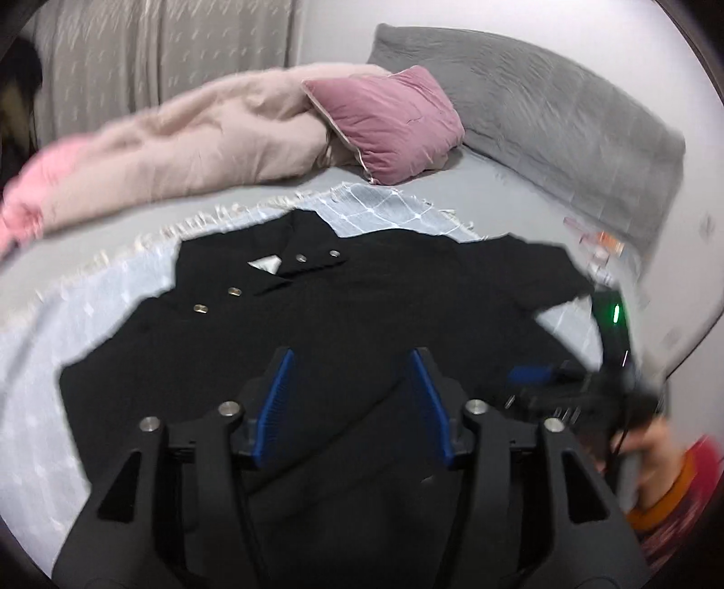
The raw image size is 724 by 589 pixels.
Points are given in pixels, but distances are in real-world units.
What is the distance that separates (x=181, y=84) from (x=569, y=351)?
7.022 ft

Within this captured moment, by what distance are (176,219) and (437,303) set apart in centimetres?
46.4

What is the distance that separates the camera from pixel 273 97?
54.9 centimetres

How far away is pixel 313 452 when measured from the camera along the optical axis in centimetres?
18.5

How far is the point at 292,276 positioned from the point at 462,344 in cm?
21.2

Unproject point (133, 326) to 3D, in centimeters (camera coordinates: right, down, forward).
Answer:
(-23.7, 4.0, 23.1)

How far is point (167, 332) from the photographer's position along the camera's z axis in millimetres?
236

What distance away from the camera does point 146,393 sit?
183 mm

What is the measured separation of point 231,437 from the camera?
0.216 ft

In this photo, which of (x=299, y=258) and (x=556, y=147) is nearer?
(x=299, y=258)

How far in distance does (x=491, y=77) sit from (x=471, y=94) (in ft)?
0.443

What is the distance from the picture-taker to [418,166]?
677 mm

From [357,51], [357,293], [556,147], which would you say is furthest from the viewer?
[357,51]

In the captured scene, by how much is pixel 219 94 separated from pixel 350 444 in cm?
75.8

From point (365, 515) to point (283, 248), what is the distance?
1.078ft

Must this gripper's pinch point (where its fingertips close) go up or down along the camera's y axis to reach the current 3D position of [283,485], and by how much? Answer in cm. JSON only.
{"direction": "down", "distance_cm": 10.8}

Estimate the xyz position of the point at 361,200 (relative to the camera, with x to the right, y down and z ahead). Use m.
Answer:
(0.018, -0.178, 0.538)

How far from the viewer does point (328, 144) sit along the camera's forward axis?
0.626m

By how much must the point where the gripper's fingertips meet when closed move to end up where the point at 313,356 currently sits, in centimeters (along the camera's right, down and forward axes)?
(-3.5, 2.6, 11.6)

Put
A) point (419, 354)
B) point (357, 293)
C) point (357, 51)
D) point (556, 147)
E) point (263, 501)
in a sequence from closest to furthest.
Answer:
1. point (419, 354)
2. point (263, 501)
3. point (357, 293)
4. point (556, 147)
5. point (357, 51)

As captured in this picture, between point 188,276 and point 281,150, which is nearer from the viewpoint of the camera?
point 188,276

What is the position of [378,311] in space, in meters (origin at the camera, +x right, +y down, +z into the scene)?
(0.029, 0.024, 0.304)

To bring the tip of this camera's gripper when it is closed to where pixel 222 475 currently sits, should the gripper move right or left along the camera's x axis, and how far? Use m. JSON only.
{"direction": "left", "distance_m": 0.031}

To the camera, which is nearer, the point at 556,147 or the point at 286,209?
the point at 286,209

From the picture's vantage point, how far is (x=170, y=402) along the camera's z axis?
0.606ft

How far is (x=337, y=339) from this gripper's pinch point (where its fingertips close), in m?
0.134

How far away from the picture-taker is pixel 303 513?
150 mm
